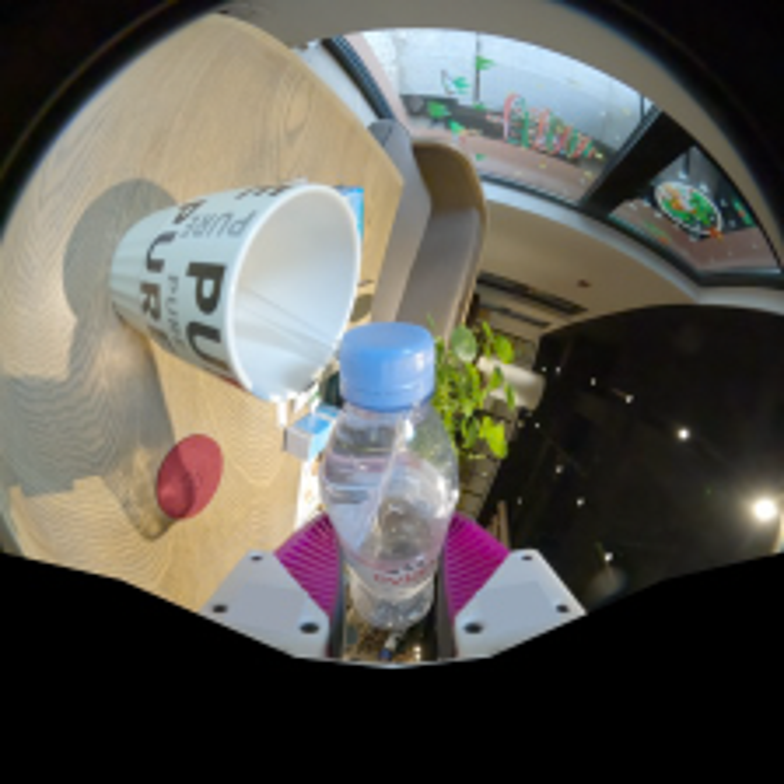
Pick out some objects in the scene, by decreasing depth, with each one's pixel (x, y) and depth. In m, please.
beige chair: [439, 232]; 1.272 m
white paper cup: [295, 253]; 0.138 m

